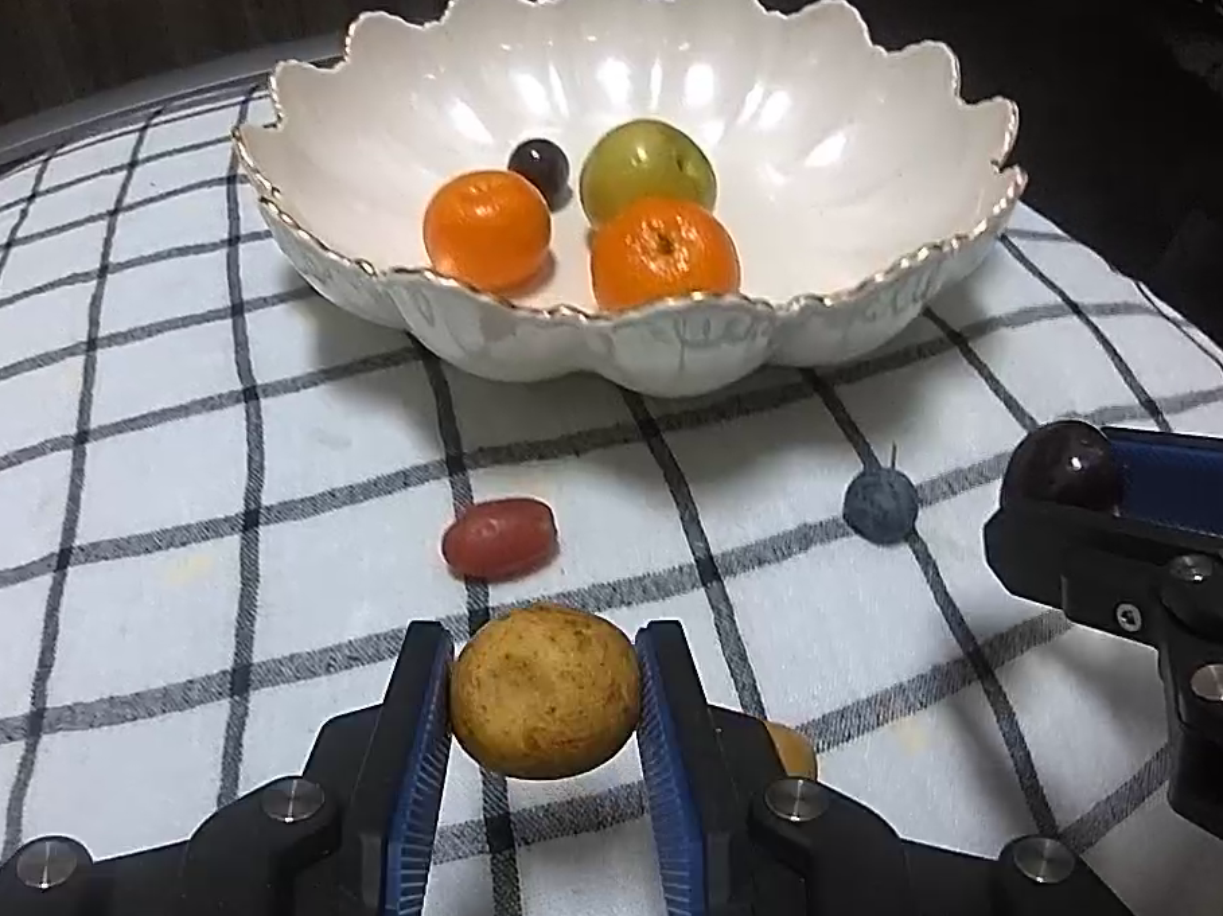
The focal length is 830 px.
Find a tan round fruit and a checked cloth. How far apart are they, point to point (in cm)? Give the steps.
Tan round fruit: pixel (548, 689), depth ≈ 10.5 cm
Checked cloth: pixel (115, 507), depth ≈ 22.9 cm
Difference across the image ≈ 13.2 cm
Depth difference = 22.9 - 10.5 = 12.4 cm
Total distance = √(difference across the image² + depth difference²) = √(13.2² + 12.4²) = 18.1 cm
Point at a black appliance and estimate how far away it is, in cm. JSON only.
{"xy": [1124, 3], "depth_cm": 43.9}
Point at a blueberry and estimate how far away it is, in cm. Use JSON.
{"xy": [876, 501], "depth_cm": 20.7}
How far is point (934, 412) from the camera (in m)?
0.243
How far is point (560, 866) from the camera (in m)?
0.155
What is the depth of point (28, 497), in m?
0.231
